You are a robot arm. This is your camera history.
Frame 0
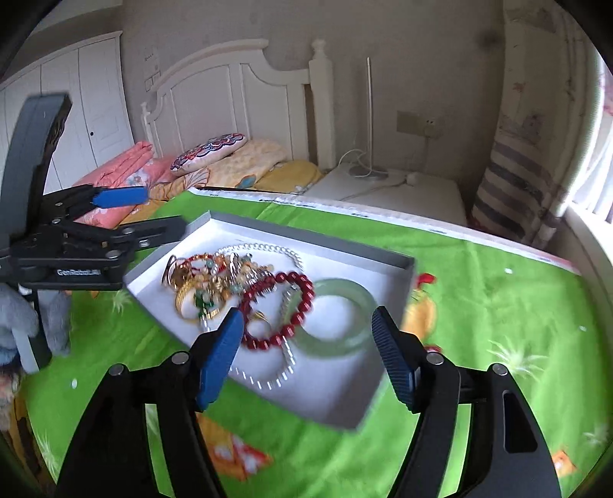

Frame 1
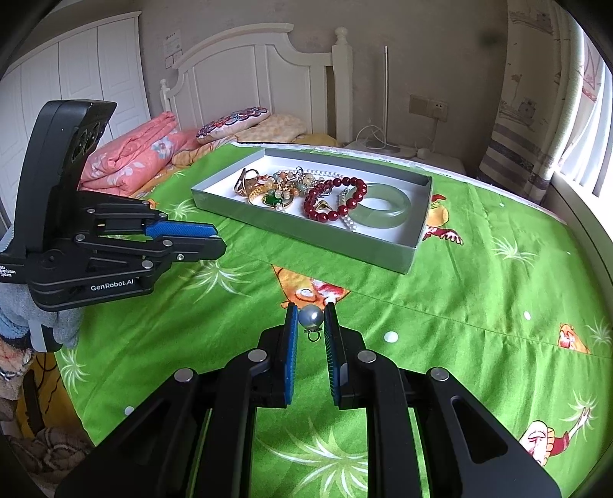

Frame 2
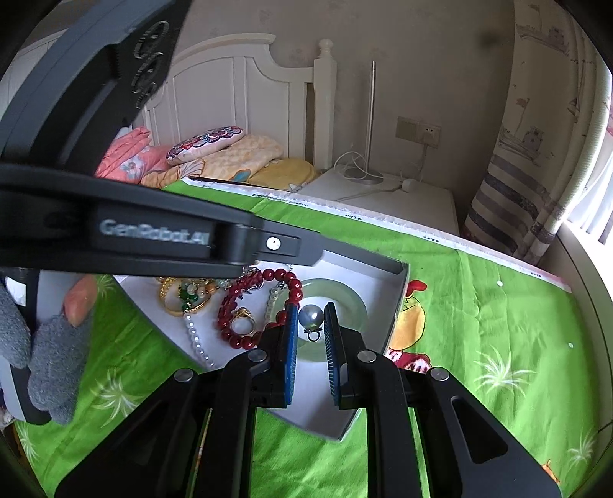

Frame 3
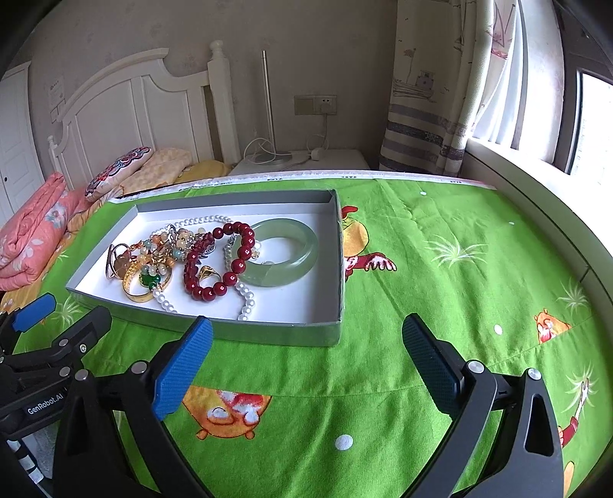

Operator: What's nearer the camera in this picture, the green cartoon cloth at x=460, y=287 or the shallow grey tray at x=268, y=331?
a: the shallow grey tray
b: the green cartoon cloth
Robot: a
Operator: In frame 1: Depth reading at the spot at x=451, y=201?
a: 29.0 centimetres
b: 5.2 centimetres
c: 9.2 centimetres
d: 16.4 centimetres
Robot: a
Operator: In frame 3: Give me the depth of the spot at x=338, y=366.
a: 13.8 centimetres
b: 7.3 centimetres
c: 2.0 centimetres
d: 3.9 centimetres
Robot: a
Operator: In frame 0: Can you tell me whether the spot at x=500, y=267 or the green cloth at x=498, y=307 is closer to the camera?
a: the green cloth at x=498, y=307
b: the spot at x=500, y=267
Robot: a
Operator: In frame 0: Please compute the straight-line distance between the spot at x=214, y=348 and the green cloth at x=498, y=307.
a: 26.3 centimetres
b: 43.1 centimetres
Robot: a
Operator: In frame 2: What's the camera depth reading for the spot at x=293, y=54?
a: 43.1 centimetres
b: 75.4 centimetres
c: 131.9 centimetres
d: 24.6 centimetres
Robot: b
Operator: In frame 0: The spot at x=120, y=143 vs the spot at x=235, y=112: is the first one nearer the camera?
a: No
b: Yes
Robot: a
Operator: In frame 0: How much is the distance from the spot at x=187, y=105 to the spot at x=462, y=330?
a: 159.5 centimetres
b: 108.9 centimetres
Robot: a
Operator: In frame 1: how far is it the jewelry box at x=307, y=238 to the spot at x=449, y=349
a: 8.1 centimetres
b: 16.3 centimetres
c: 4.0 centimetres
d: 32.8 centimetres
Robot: b
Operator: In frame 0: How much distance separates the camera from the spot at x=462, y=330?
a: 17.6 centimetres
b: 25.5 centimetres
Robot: a
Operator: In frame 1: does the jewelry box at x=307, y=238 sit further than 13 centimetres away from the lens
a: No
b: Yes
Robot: b
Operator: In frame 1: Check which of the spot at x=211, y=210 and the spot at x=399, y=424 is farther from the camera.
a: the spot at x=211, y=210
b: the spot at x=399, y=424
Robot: a
